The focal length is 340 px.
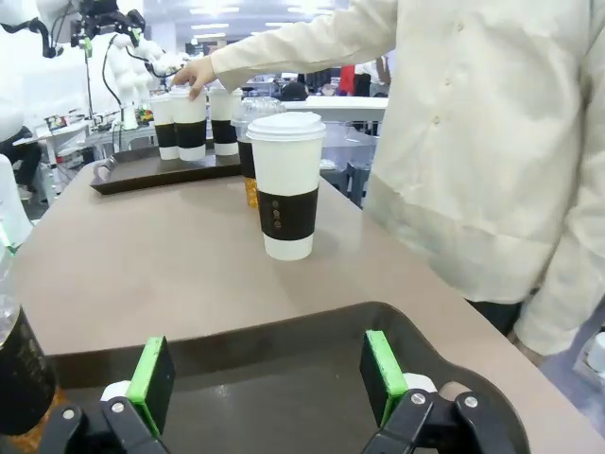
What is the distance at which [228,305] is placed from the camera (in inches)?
13.48

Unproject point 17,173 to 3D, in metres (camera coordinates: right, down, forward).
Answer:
(-2.639, -0.572, 2.328)

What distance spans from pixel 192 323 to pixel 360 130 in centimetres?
570.2

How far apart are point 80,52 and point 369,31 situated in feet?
8.592

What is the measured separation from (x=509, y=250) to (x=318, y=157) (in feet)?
0.893

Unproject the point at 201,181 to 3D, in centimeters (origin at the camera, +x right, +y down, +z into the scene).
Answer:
(-21.2, -11.4, 68.9)

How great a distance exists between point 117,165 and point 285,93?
1.492 metres

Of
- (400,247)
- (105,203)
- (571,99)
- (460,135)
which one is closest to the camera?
(571,99)

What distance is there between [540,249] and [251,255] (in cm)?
38.1

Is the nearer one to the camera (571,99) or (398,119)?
(571,99)

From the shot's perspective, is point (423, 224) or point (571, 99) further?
point (423, 224)

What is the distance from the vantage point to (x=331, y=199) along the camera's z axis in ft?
1.971

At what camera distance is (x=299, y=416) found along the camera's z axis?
0.224 metres

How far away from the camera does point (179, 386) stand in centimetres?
24.4

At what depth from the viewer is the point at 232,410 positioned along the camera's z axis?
0.227m

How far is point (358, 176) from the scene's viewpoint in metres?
2.392

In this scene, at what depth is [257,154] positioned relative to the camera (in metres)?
0.363

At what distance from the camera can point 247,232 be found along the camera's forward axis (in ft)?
1.602

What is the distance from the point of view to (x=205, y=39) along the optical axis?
523.3cm

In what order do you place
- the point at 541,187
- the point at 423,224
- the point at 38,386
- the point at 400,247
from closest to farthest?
the point at 38,386 < the point at 541,187 < the point at 400,247 < the point at 423,224

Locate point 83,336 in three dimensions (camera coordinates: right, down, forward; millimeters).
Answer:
(-222, 102, 287)

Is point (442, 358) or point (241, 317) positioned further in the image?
point (241, 317)

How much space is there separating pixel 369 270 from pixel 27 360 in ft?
1.155
